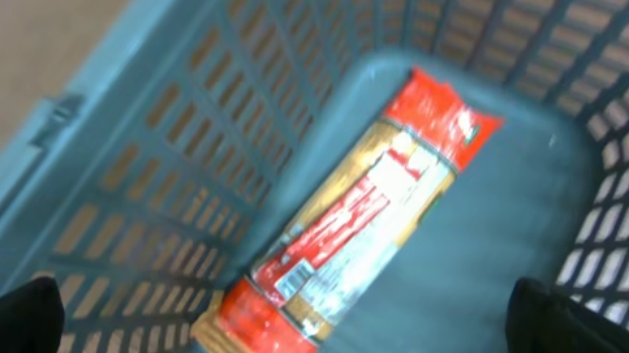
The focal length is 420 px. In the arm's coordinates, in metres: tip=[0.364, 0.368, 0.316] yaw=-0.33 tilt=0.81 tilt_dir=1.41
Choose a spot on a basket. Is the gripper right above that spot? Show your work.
Basket: pixel (155, 171)
Where the gripper would land: (332, 302)
Gap right in the image ~ -0.088 m
Gap up in the image ~ 0.067 m
Image right, in the arm's axes = (cos(yaw), sin(yaw)) = (cos(-0.33), sin(-0.33)) = (0.946, -0.324)
Image up, in the arm's axes = (-sin(yaw), cos(yaw)) = (0.324, 0.946)
Move = gap right * image right + gap up * image up = -0.088 * (0.946, -0.324) + 0.067 * (0.324, 0.946) = (-0.062, 0.092) m
New position = tip + move = (0.364, 0.368) + (-0.062, 0.092) = (0.302, 0.460) m
Length of the move = sqrt((-0.062)**2 + 0.092**2) = 0.111 m
Lined up (within 0.02 m)? 0.111 >= 0.02, so no
